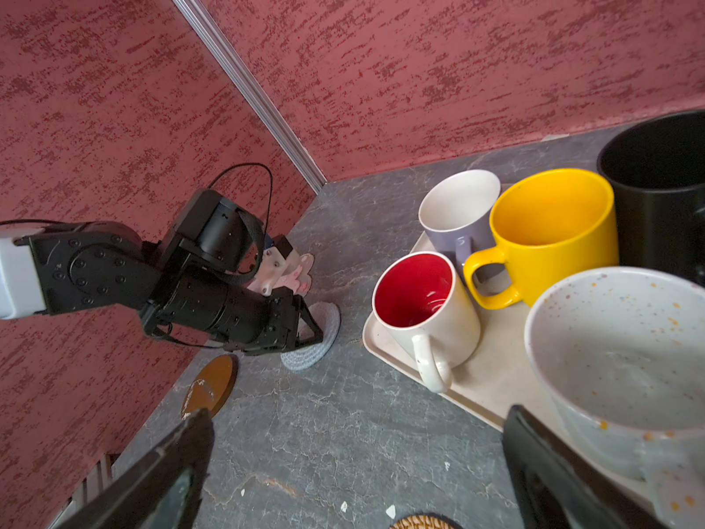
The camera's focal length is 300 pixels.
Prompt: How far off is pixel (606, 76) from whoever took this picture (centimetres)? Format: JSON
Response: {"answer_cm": 36.0}

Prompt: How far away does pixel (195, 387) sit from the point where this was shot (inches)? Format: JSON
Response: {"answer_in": 20.4}

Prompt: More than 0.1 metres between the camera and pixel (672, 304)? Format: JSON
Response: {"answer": true}

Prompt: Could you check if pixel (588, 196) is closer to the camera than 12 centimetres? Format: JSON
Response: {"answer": false}

